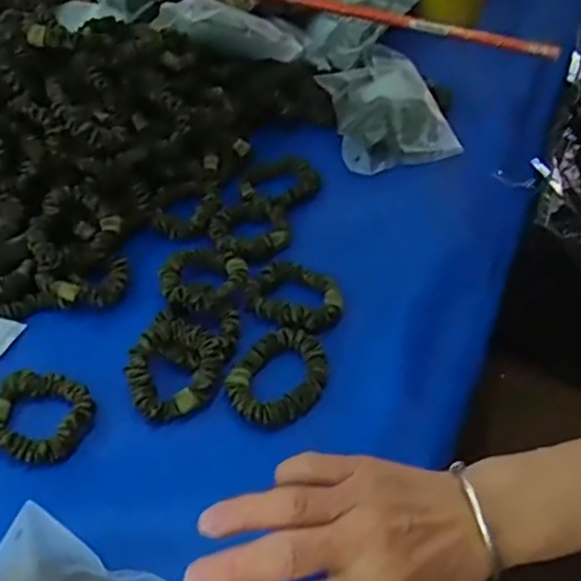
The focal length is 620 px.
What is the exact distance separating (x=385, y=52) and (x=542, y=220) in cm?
23.9

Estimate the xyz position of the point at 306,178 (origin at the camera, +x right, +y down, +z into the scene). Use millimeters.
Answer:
(14, -99, 555)

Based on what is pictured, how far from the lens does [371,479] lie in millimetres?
306

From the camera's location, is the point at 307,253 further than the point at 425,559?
Yes

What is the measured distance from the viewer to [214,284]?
47.1 cm

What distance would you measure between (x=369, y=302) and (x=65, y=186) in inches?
9.97

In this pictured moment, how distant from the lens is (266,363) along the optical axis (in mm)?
426

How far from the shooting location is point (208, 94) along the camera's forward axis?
0.552 metres

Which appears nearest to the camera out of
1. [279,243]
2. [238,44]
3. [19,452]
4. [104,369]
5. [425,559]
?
[425,559]

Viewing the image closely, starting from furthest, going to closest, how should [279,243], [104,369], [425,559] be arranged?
[279,243] → [104,369] → [425,559]

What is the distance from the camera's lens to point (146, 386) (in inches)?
15.74

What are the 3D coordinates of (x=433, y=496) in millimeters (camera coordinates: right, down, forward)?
(69, 100, 303)

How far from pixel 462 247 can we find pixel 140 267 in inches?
9.90

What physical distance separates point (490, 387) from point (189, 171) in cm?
38.8

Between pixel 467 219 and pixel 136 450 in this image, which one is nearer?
pixel 136 450

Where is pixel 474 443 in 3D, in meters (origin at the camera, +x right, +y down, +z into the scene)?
(0.210, 0.174, 0.712)

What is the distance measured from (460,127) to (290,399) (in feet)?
1.174

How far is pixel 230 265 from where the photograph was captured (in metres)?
0.468

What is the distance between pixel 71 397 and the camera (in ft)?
1.316

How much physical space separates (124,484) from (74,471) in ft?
0.105

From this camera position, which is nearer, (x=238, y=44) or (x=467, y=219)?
(x=467, y=219)

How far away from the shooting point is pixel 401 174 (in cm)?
56.7

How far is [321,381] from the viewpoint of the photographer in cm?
41.0
